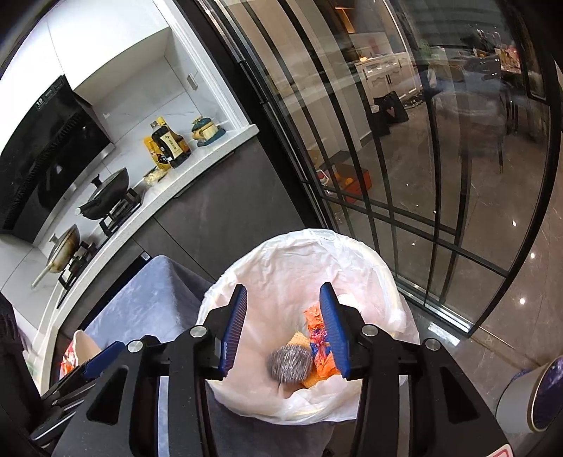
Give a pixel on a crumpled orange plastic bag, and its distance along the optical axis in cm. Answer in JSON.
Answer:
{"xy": [322, 359], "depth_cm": 31.1}

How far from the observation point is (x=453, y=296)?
0.577m

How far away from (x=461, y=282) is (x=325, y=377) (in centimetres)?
54.6

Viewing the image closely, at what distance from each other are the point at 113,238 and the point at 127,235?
67 millimetres

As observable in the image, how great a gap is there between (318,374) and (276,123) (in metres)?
0.869

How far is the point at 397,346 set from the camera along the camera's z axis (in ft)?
0.228

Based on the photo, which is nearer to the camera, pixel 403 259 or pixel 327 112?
pixel 327 112

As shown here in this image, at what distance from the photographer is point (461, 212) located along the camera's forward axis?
38.7 centimetres

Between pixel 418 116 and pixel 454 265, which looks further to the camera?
pixel 454 265

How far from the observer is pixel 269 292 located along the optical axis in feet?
1.190

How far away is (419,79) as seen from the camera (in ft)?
0.845

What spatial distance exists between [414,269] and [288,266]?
0.575 m

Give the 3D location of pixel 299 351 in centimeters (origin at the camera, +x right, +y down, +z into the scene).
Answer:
(2.9, 19.7, 33.5)

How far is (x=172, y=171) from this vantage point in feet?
2.918

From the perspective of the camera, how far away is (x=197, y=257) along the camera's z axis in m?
0.854

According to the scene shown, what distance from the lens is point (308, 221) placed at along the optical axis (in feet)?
3.700

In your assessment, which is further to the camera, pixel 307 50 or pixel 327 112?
pixel 327 112

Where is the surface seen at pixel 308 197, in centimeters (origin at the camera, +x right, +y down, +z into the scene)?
(12.7, -19.3, 106.0)

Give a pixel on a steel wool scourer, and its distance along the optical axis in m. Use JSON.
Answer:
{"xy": [290, 364], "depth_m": 0.314}

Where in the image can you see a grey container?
(535, 397)

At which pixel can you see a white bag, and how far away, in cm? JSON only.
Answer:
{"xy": [267, 267], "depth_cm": 34.1}
